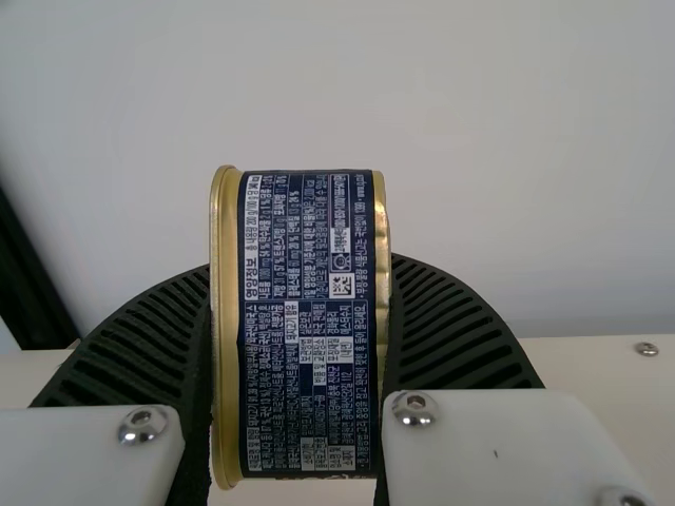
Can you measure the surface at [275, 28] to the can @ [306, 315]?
The direct distance between the surface at [275, 28] and the can @ [306, 315] works out to 26.8 cm.
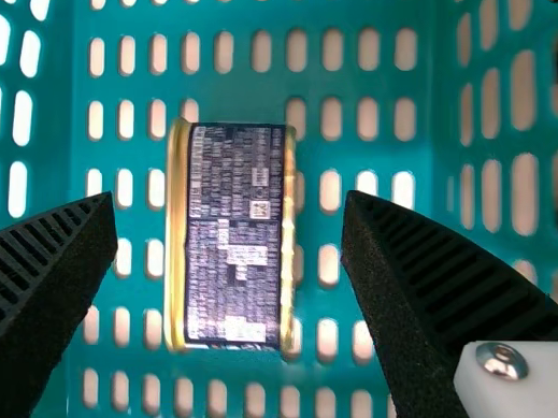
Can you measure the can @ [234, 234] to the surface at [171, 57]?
The direct distance between the can @ [234, 234] and the surface at [171, 57] works out to 11.3 cm.
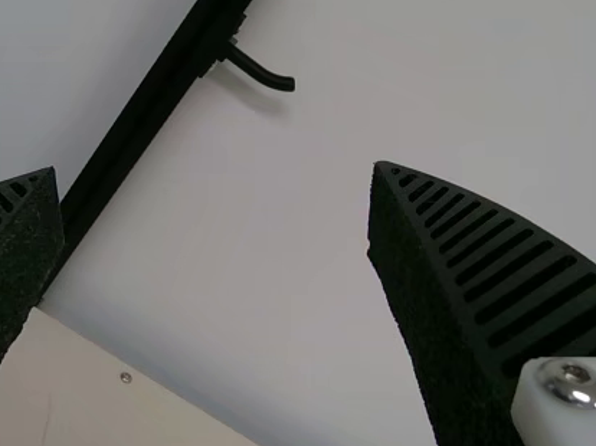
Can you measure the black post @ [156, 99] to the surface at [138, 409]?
The direct distance between the black post @ [156, 99] and the surface at [138, 409] works out to 32.5 cm.
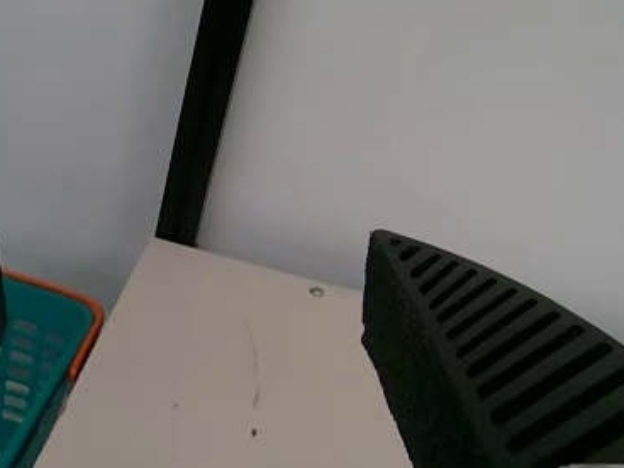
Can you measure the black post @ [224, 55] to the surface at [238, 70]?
The direct distance between the black post @ [224, 55] and the surface at [238, 70] works out to 4.8 cm.
